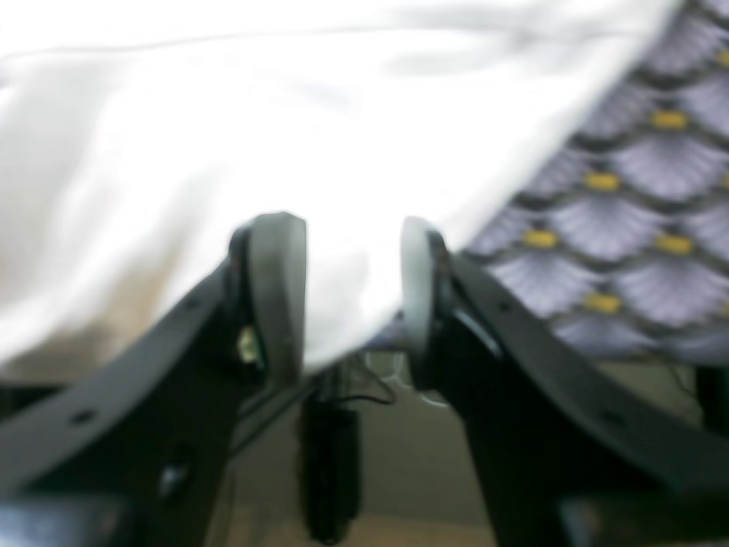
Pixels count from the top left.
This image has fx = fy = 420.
### Estimate the camera's range to the surface at (681, 201). (Unit: m) Number only.
0.133

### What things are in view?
Gripper fingers, white cloth, scallop-patterned surface, dark stand, cables

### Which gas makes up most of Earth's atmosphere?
Nitrogen

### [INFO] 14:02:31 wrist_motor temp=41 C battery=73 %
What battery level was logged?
The logged battery level was 73%.

### Report the depth value at the white cloth at (168, 152). (Unit: m) Number only.
0.157

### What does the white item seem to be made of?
It seems to be made of soft fabric.

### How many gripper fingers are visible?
Two

